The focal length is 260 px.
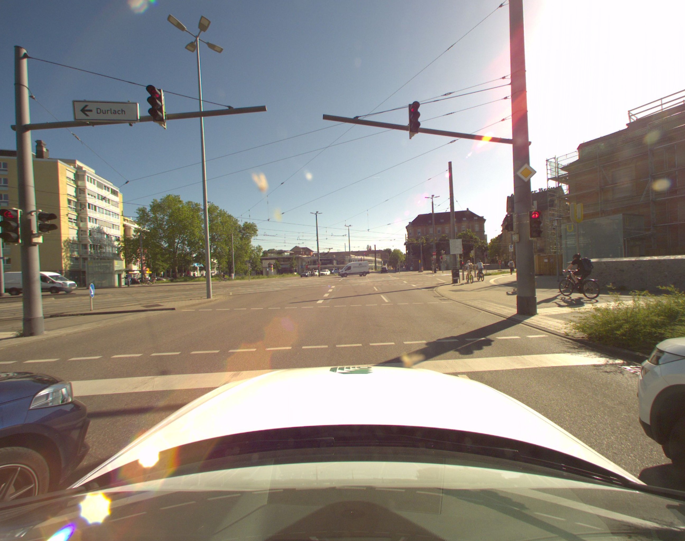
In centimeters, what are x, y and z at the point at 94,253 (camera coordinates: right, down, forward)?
(-5188, -308, 5256)

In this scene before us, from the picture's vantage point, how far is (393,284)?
76.5 ft

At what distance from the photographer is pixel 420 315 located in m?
8.47

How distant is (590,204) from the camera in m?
24.7

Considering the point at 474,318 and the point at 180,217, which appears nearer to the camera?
the point at 474,318

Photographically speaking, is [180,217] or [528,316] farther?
[180,217]

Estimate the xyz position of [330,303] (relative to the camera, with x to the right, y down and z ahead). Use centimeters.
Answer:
(-78, 158, 1191)

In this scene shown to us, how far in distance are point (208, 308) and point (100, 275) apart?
41222 mm

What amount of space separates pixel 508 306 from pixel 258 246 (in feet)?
255

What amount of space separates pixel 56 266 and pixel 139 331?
60.6 meters

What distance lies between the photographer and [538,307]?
883cm

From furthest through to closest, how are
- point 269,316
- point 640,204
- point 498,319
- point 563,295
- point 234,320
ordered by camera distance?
point 640,204
point 563,295
point 269,316
point 234,320
point 498,319

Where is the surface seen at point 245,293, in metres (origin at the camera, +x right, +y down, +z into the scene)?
(-7.30, 1.70, 18.34)

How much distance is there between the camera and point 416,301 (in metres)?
12.0

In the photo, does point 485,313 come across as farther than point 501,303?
No

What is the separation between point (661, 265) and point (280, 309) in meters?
15.3

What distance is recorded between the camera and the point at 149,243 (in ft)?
179

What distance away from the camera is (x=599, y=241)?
58.9 ft

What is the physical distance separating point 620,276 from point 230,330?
15944 mm

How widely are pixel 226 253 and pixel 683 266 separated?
244 ft

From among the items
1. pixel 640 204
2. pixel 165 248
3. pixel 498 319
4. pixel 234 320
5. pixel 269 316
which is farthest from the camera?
pixel 165 248

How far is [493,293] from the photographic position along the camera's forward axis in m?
13.1

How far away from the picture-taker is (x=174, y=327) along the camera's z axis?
723 cm
